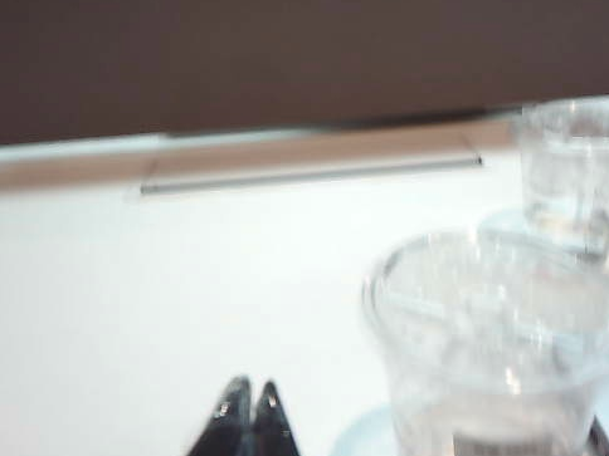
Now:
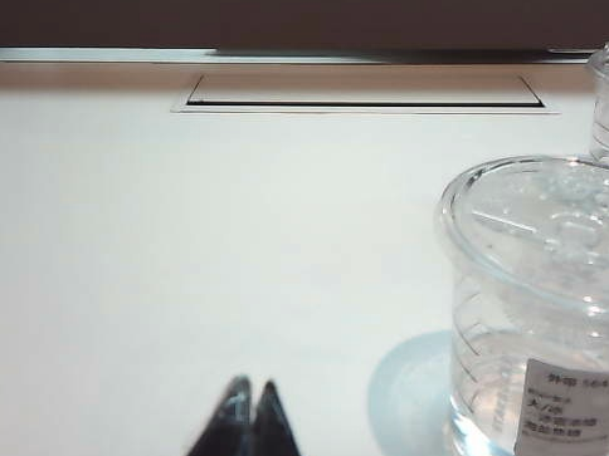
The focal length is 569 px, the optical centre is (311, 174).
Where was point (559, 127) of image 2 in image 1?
[498, 182]
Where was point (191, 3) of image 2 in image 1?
[140, 93]
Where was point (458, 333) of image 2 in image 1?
[397, 414]
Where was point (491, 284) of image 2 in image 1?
[411, 366]
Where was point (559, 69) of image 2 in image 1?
[495, 124]
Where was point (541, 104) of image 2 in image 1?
[481, 161]
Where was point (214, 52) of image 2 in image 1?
[166, 137]
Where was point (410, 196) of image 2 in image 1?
[362, 265]
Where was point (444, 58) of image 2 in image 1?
[388, 123]
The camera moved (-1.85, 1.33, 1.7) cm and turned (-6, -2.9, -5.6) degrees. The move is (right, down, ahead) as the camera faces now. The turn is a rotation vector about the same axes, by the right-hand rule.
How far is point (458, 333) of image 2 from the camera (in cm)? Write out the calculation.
In image 1: (397, 414)
Lens distortion: small
Corrected for the turn = (397, 414) rotated by (6, 2.9, 5.6) degrees = (402, 356)
Parallax in x = 402 - 458 = -56 px
Pixels from centre = 402 - 311 = 91 px
Depth = (focal length × move right - pixels from centre × move ahead) / parallax = (569 × (-1.85) - 91 × 1.7) / (-56) = (-1052.65 - 154.7) / (-56) = -1207.35 / (-56) = 21.6 cm
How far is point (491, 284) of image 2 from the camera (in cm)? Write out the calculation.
In image 1: (411, 366)
Lens distortion: small
Corrected for the turn = (411, 366) rotated by (6, 2.9, 5.6) degrees = (421, 313)
Parallax in x = 421 - 491 = -70 px
Pixels from centre = 421 - 311 = 110 px
Depth = (focal length × move right - pixels from centre × move ahead) / parallax = (569 × (-1.85) - 110 × 1.7) / (-70) = (-1052.65 - 187) / (-70) = -1239.65 / (-70) = 17.7 cm
